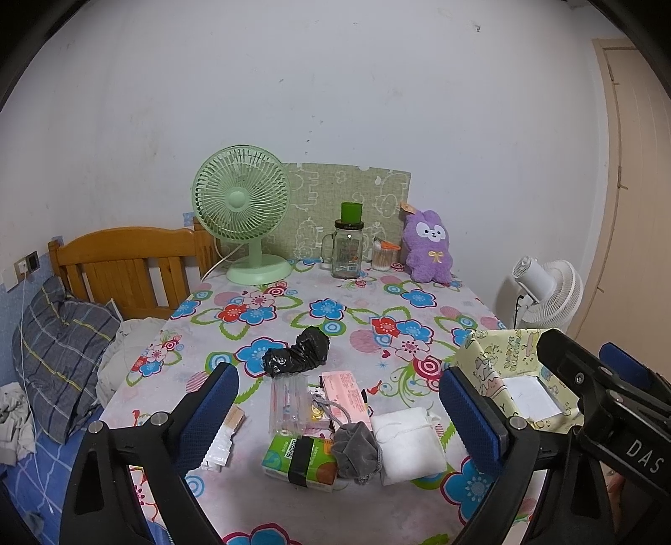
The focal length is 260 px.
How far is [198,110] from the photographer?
1.730ft

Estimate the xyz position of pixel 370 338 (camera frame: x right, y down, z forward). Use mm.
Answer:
(55, 77, 434)

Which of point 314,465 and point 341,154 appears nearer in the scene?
point 314,465

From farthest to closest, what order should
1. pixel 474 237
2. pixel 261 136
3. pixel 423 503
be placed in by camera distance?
1. pixel 474 237
2. pixel 261 136
3. pixel 423 503

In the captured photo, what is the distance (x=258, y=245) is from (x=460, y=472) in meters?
0.617

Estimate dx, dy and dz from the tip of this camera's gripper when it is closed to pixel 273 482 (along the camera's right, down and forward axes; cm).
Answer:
(-6.5, 15.4, 7.1)

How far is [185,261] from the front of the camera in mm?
726

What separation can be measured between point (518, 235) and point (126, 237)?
137.9 cm

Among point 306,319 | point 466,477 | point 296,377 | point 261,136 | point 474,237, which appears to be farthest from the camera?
point 474,237

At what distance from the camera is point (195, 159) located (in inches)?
23.47

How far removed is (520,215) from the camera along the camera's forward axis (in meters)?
0.734

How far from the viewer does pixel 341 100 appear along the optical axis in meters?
0.564

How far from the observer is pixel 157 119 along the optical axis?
51.1cm

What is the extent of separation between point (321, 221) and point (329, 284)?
0.216 metres

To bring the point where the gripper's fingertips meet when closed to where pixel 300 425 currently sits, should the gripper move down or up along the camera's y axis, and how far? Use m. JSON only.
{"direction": "down", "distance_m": 0.098}

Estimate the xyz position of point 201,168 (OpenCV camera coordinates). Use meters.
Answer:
(-0.280, -0.254, 0.427)

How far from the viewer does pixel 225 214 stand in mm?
469

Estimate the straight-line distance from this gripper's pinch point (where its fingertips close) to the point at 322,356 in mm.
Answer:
235

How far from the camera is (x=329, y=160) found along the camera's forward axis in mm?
644

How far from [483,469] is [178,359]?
1.367ft

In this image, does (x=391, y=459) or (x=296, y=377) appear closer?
(x=391, y=459)

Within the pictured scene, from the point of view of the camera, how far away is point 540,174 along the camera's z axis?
2.169 ft

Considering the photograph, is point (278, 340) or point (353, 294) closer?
point (278, 340)

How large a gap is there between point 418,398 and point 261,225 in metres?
0.436

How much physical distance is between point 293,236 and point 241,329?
384 mm

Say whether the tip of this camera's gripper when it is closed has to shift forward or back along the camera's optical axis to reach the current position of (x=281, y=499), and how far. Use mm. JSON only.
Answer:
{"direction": "forward", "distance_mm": 55}

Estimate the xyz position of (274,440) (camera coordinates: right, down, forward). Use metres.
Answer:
(-0.065, 0.149, 0.226)
